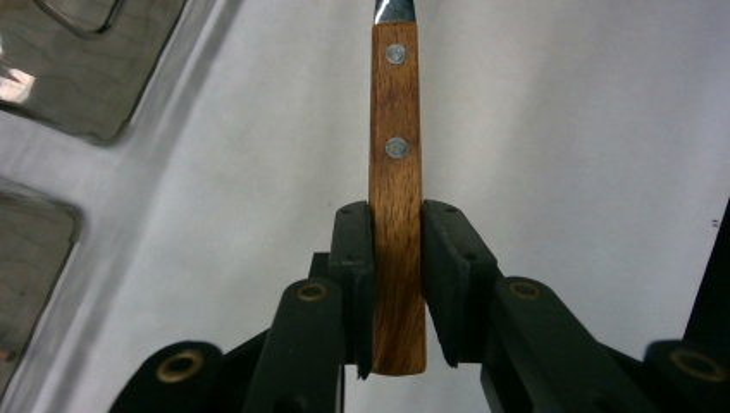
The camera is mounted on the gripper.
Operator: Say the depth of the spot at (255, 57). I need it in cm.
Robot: 16.5 cm
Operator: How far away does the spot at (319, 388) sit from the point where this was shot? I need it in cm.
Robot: 4.7 cm
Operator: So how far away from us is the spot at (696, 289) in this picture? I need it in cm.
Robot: 14.1 cm
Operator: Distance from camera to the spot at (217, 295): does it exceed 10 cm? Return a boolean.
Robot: true
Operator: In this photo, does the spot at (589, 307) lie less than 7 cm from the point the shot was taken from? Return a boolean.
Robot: false
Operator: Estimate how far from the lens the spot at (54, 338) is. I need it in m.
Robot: 0.153 m
